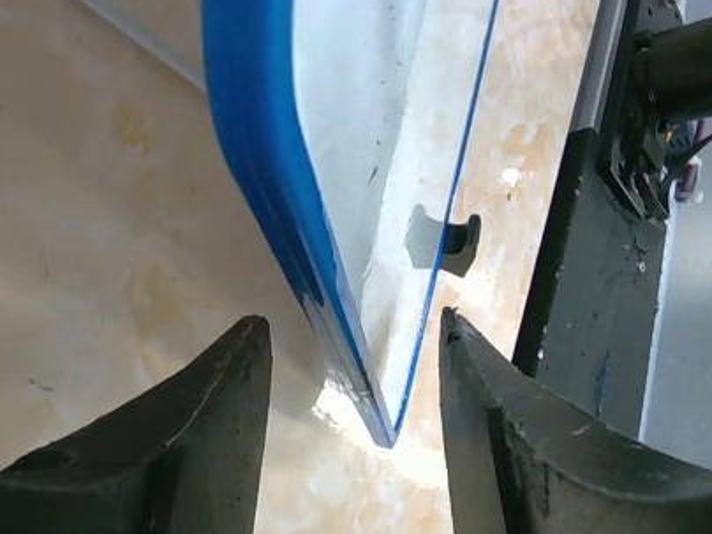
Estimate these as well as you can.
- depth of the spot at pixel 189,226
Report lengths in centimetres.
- 20.3cm.
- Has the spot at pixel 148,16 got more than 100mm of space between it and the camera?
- Yes.
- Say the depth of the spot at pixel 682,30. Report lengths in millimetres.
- 430mm.
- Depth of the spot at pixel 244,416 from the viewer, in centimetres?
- 12.2cm.
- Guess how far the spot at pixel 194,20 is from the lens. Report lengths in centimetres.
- 20.9cm.
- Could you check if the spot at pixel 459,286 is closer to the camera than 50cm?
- Yes.
